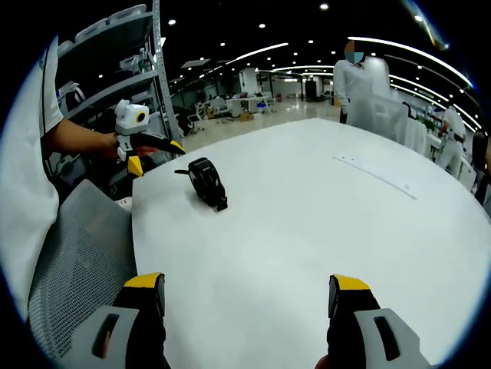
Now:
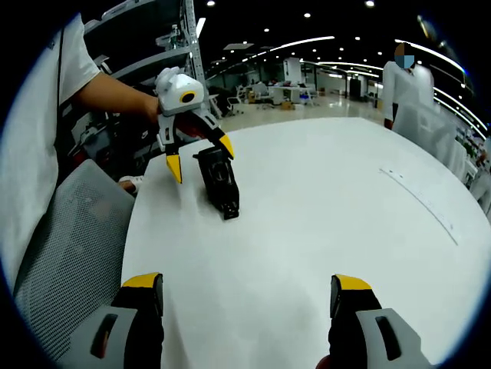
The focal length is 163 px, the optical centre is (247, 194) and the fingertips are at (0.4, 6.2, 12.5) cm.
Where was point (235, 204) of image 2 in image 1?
[223, 198]
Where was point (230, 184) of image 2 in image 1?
[217, 185]
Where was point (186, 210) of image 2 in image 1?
[183, 211]
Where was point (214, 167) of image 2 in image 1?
[205, 171]
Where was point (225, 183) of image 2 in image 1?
[214, 184]
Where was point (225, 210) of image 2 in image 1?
[216, 204]
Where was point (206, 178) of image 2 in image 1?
[197, 182]
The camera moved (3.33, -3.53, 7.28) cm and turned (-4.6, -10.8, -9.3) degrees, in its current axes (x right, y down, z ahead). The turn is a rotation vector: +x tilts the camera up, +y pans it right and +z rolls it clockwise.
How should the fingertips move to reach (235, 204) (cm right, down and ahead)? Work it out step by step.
In image 1: (223, 198)
Lens distortion: small
With the camera's turn undone = (223, 198) rotated by (4.6, 10.8, 9.3) degrees = (254, 184)
Parallax in y = 184 − 204 = -20 px
Pixels from centre = 184 − 194 = -10 px
Depth = (focal length × move down − pixels from centre × move ahead) / parallax = (163 × (-3.53) − (-10) × 7.28) / (-20) = (-575.39 − (-72.8)) / (-20) = -502.59 / (-20) = 25.1 cm
Right of the camera = (x − centre x) × depth / focal length = (235 − 247) × 25.1 / 163 = -1.8 cm
Down from the camera = (y − centre y) × depth / focal length = (204 − 194) × 25.1 / 163 = 1.5 cm
Offset = (right, down, depth) − fingertips = (-1.8, 1.5, 25.1) − (0.4, 6.2, 12.5) = (-2.2, -4.7, 12.6) cm
If I closed now, would that point be between the fingertips? no
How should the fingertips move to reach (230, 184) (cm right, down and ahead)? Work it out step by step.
In image 1: (217, 185)
Lens distortion: small
With the camera's turn undone = (217, 185) rotated by (4.6, 10.8, 9.3) degrees = (251, 170)
Parallax in x = 251 − 230 = 21 px
Pixels from centre = 251 − 247 = 4 px
Depth = (focal length × move right − pixels from centre × move ahead) / parallax = (163 × 3.33 − 4 × 7.28) / 21 = (542.79 − 29.12) / 21 = 513.67 / 21 = 24.5 cm
Right of the camera = (x − centre x) × depth / focal length = (230 − 247) × 24.5 / 163 = -2.6 cm
Down from the camera = (y − centre y) × depth / focal length = (184 − 194) × 24.5 / 163 = -1.5 cm
Offset = (right, down, depth) − fingertips = (-2.6, -1.5, 24.5) − (0.4, 6.2, 12.5) = (-3.0, -7.7, 12.0) cm
If I closed now, would that point be between the fingertips? no
